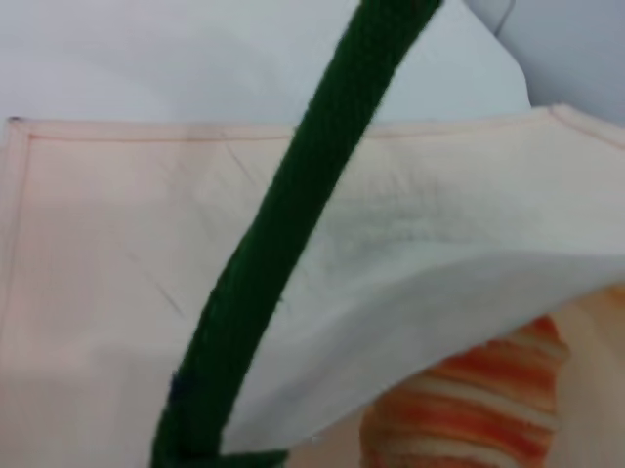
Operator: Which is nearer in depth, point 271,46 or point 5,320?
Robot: Point 5,320 is closer to the camera.
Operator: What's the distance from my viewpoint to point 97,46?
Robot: Maybe 39.5 cm.
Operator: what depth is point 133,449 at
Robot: That's 25.1 cm.
